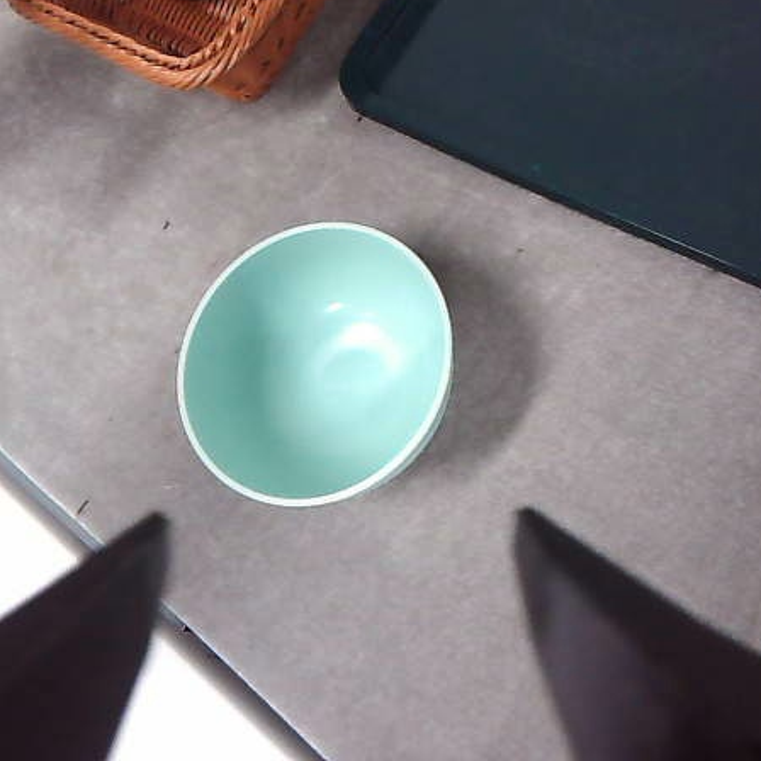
Prompt: Imagine wiping the image blank with a sideways stroke beginning at the left border. Does the dark tray near 673,90 vanish ahead of the centre point?
Response: no

Prompt: Of the two sideways gaps around the dark tray near 673,90, is the gap to the left border the smaller one?
Response: no

Prompt: Would the part of the wicker basket near 228,43 survive a crop that discards the left half of the image?
Response: no

Prompt: Placing a thin print of this photo face up on a lightbox and looking down, which side would the wicker basket near 228,43 appear on: right or left?
Response: left

